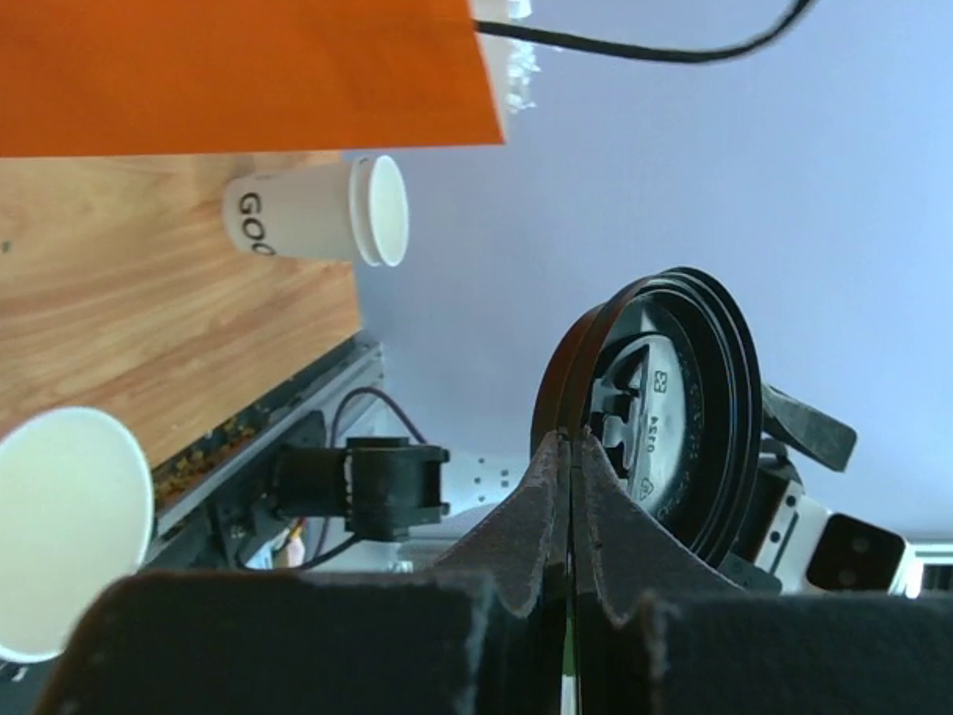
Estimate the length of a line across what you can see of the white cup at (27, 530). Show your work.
Actual span ≈ 8.0 cm
Opposite edges: (27, 421), (27, 662)
Span in pixels = 662 − 421 = 241 px
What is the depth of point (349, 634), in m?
0.032
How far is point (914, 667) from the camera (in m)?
0.031
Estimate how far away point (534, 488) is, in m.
0.103
